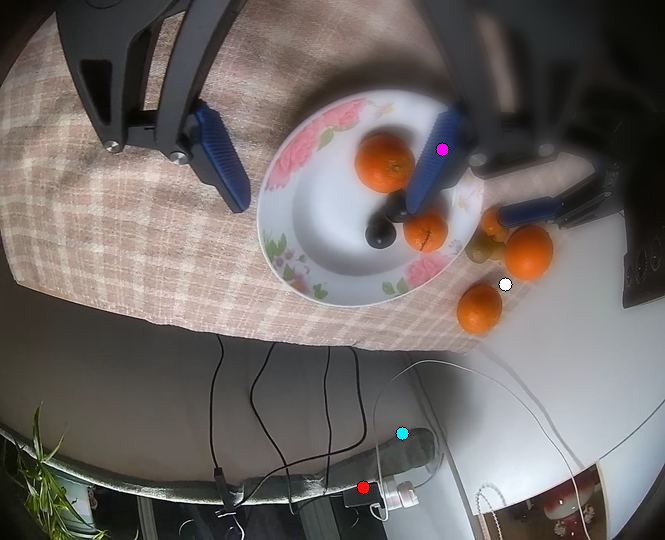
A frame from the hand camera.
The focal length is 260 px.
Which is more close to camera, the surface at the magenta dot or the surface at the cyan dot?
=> The surface at the magenta dot.
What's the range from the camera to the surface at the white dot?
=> 13.5in.
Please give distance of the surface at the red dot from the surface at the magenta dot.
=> 19.0in.
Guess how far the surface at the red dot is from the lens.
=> 13.1in.
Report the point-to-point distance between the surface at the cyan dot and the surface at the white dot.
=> 13.7in.
